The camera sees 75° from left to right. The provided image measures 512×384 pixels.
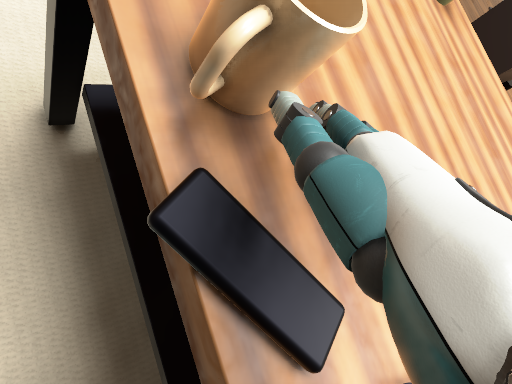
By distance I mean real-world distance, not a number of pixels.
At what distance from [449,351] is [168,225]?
141 mm

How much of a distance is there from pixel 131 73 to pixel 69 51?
1.063ft

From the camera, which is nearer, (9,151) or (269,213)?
(269,213)

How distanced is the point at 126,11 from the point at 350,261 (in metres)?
0.223

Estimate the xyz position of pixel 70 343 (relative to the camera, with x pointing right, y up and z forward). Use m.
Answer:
(-0.291, -0.238, 0.521)

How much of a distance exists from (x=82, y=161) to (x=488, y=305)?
673 millimetres

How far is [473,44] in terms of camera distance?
61.3cm

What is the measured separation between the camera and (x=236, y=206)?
8.03 inches

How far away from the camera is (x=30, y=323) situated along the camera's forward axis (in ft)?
1.650

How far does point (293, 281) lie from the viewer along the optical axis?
0.682 ft

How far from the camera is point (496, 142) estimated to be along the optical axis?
1.676 ft

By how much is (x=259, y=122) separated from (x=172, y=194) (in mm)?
103

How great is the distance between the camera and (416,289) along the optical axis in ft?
0.246

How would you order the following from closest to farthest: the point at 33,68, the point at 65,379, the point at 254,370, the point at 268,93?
the point at 254,370
the point at 268,93
the point at 65,379
the point at 33,68

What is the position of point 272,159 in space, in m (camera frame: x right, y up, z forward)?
(0.013, 0.025, 0.252)

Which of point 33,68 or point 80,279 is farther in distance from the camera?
point 33,68

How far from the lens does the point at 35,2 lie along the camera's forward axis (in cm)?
67.4

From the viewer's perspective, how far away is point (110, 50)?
234 mm

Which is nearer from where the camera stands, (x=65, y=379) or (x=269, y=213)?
(x=269, y=213)

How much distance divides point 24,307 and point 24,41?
0.492 m

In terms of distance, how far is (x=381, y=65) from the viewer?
1.296ft

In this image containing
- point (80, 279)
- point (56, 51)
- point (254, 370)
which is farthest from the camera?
point (80, 279)

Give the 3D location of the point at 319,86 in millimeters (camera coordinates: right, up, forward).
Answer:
(60, 100, 315)
